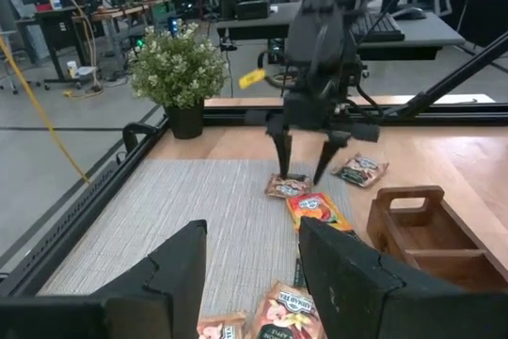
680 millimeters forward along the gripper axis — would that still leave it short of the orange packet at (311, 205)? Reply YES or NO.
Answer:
NO.
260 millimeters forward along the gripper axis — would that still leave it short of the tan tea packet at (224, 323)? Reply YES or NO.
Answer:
NO.
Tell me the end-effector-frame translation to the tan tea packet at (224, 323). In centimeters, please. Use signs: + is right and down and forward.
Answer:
[-0.8, +18.0, +12.8]
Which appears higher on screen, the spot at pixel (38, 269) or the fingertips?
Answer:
The fingertips.
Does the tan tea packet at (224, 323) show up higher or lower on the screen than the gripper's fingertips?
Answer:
Lower.
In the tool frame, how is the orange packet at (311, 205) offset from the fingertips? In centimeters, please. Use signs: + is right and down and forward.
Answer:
[+11.4, +13.1, +28.5]
